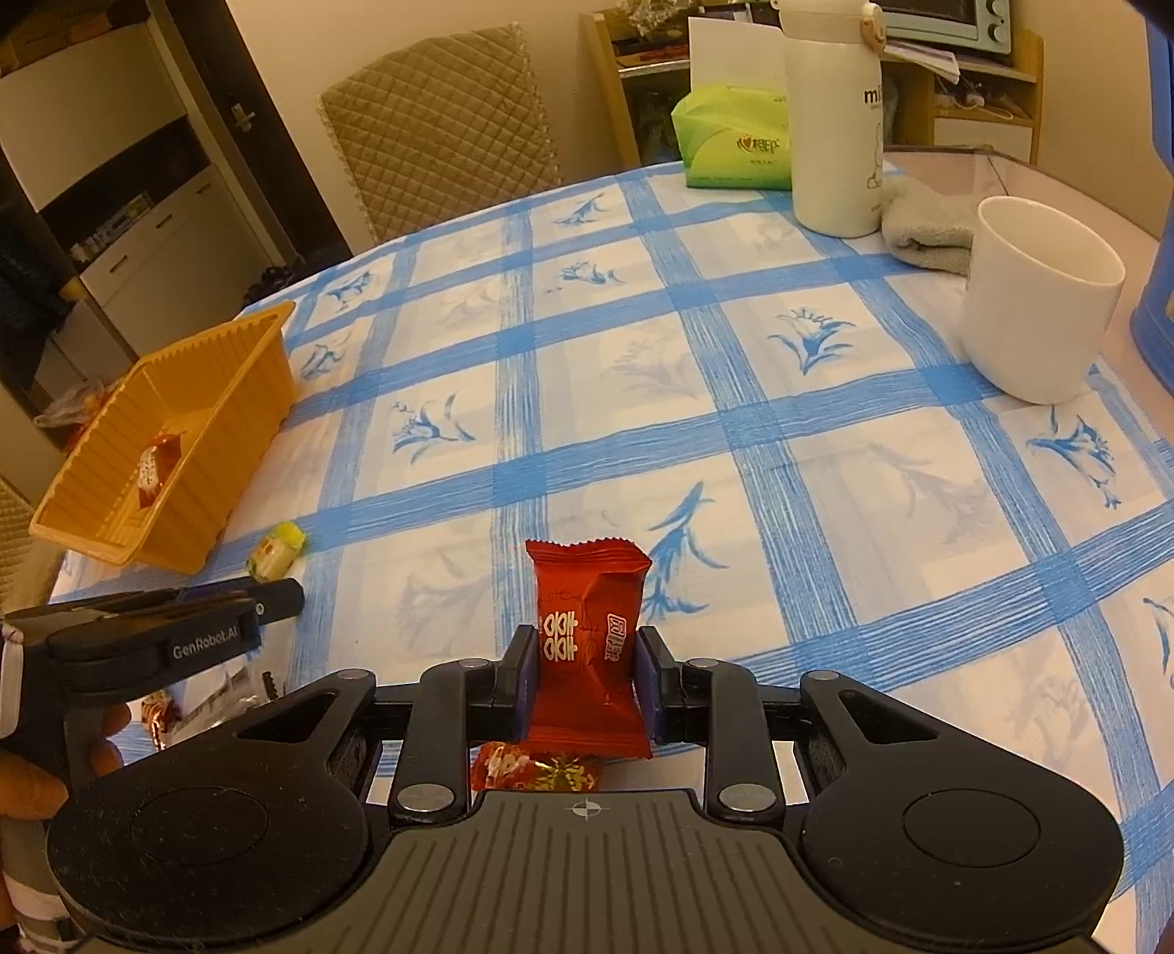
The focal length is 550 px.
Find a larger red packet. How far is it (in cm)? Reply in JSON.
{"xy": [588, 584], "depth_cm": 13.6}
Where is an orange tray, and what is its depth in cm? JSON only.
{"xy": [230, 402], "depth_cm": 28.3}
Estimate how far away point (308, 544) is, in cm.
27.2
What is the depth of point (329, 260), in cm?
259.2
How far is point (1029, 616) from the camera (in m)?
0.158
